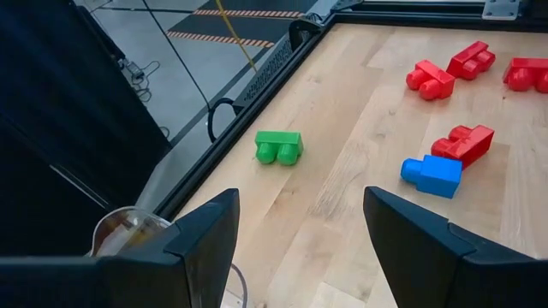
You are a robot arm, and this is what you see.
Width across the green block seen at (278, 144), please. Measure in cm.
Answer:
4.1 cm
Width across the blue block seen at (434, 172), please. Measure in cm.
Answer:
4.1 cm
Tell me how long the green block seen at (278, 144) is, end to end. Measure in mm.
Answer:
65 mm
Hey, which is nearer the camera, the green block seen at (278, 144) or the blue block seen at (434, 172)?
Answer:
The blue block
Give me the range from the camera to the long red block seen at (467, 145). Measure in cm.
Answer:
31.8 cm
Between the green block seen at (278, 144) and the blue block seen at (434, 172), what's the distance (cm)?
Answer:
19.3 cm
